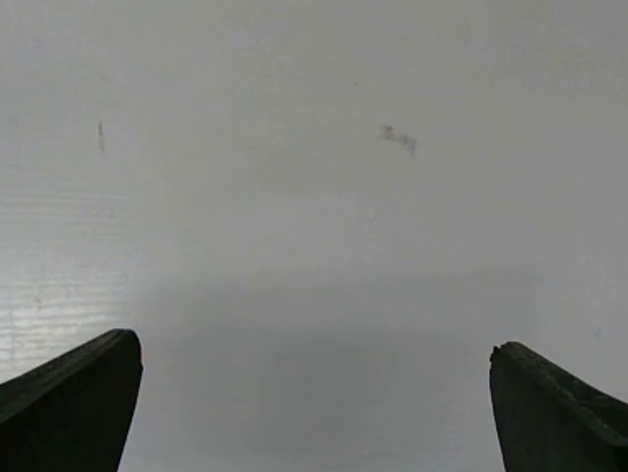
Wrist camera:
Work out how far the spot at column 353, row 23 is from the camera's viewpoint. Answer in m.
The z-distance from the camera to the spot at column 353, row 23 is 0.410 meters.

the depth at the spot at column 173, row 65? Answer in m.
The range from the camera to the spot at column 173, row 65 is 0.378 meters.

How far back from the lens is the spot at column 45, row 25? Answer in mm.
The spot at column 45, row 25 lies at roughly 363 millimeters from the camera.

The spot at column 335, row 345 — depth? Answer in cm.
The camera sees the spot at column 335, row 345 at a depth of 37.7 centimeters.

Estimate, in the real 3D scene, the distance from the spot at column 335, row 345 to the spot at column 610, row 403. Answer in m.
The 3D distance between the spot at column 335, row 345 and the spot at column 610, row 403 comes to 0.285 meters.

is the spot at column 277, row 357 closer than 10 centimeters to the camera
No.

